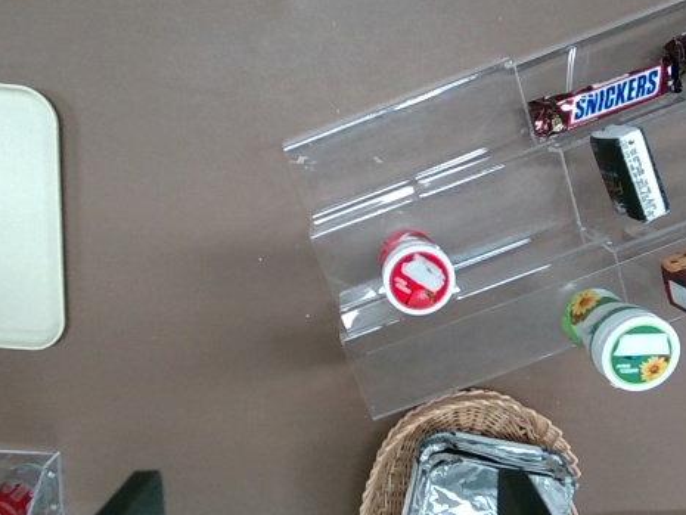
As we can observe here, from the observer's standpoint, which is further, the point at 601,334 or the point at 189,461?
the point at 189,461

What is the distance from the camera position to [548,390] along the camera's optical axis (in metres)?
0.620

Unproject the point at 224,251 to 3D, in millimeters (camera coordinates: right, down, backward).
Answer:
(-119, -6, -598)

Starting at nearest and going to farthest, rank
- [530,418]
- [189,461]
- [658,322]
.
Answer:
[658,322], [530,418], [189,461]

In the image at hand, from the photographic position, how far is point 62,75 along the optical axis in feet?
1.856

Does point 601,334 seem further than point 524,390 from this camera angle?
No

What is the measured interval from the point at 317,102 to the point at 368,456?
0.380m

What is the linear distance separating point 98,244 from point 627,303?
0.486m

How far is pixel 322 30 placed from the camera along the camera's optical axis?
1.799 ft

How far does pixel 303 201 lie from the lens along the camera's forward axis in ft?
1.912

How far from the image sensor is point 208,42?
0.553 metres

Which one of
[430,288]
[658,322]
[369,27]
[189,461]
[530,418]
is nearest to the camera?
[658,322]

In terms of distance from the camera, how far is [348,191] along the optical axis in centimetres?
57.6

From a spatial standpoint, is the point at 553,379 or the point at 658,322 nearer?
the point at 658,322

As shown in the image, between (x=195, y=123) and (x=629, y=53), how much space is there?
41.4cm

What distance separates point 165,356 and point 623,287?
452 millimetres

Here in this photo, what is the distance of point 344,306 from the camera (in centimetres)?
59.6

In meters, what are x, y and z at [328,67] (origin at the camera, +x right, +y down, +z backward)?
(-0.013, -0.178, -0.554)

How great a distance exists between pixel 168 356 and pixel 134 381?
0.047 metres

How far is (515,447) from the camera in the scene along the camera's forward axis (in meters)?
0.560

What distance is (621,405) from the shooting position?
2.031ft

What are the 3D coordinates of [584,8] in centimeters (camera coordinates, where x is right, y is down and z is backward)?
(22.4, -23.0, -54.0)

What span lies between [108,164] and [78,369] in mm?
218
